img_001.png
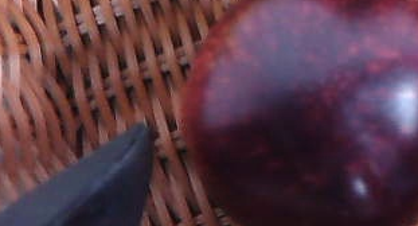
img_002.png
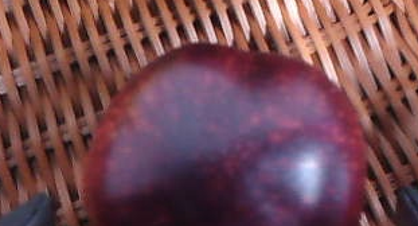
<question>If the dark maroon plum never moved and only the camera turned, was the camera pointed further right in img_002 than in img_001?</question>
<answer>yes</answer>
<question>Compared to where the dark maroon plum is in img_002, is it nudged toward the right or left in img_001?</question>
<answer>right</answer>
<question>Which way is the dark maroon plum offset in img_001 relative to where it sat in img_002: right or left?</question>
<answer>right</answer>
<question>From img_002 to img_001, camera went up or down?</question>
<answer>down</answer>
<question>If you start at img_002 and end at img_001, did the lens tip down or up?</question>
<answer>down</answer>
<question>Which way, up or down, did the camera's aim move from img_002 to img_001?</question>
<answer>down</answer>
